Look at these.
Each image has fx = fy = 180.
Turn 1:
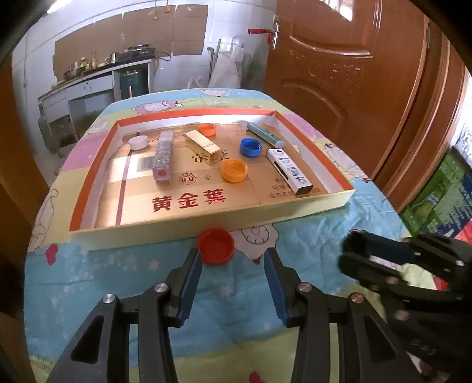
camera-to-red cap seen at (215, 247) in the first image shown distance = 6 inches.
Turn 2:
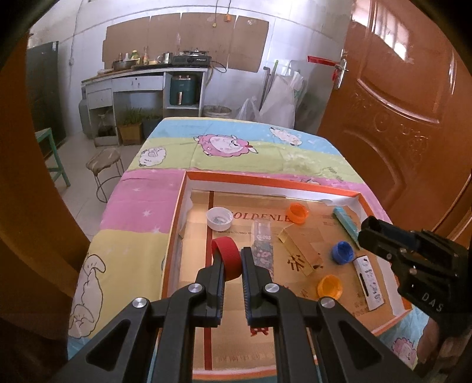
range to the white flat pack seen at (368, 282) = 7 inches.
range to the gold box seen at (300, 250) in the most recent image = 7 inches.
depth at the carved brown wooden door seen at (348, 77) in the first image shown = 17 inches.
